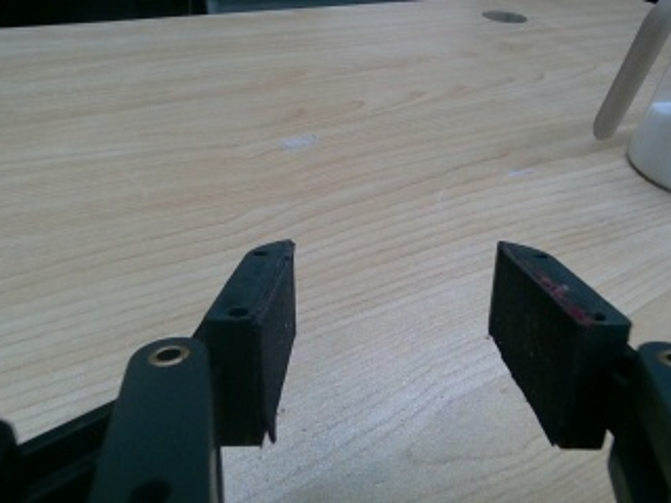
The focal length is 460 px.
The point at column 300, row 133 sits 27.3 centimetres from the camera.
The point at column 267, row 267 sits 8.7 centimetres from the camera.
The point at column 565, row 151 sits 26.9 centimetres from the camera.
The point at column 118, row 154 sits 24.9 centimetres from the camera.
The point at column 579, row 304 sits 7.2 centimetres from the camera.
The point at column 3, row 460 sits 5.3 centimetres from the camera.
